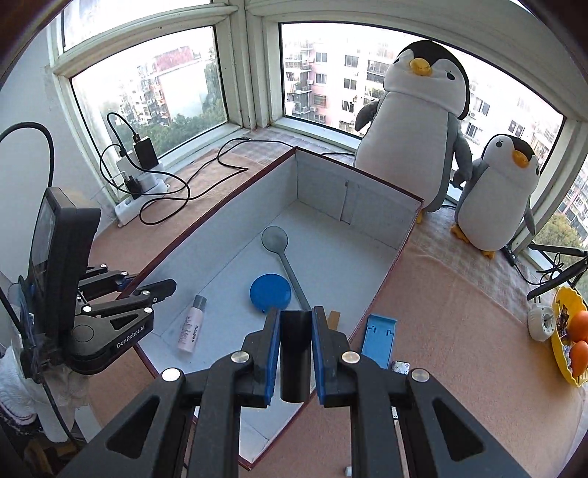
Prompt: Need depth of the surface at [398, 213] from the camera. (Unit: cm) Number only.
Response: 27.0

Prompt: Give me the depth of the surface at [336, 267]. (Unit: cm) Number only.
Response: 30.2

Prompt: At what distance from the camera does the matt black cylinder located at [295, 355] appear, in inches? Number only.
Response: 4.2

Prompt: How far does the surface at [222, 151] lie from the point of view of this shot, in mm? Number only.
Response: 496

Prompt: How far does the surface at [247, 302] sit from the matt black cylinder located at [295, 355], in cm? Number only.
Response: 17.8

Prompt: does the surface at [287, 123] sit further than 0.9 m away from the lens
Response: no

